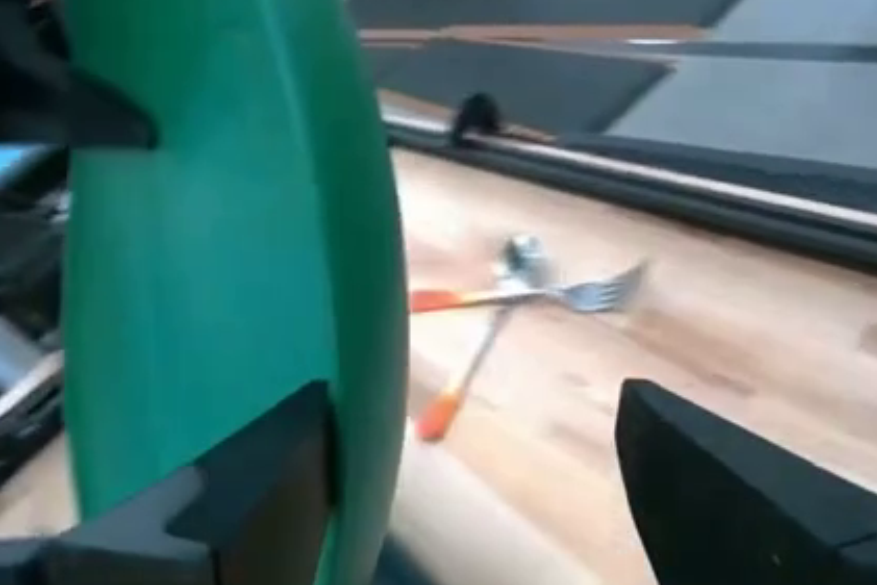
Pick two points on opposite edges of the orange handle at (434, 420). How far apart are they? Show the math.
Actual span ≈ 3.6 cm
Edges: (424, 439), (453, 391)
Apparent span = √((453 − 424)² + (439 − 391)²) = 56 px
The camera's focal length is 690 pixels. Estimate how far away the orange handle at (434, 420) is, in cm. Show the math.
Distance from the camera = focal length × actual span / apparent span = 690 × 3.6 / 56 = 44.4 cm
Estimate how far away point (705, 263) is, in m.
0.427
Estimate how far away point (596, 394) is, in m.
0.396
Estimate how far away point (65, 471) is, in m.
0.560
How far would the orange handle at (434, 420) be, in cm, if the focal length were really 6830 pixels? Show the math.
Distance from the camera = focal length × actual span / apparent span = 6830 × 3.6 / 56 = 439.1 cm
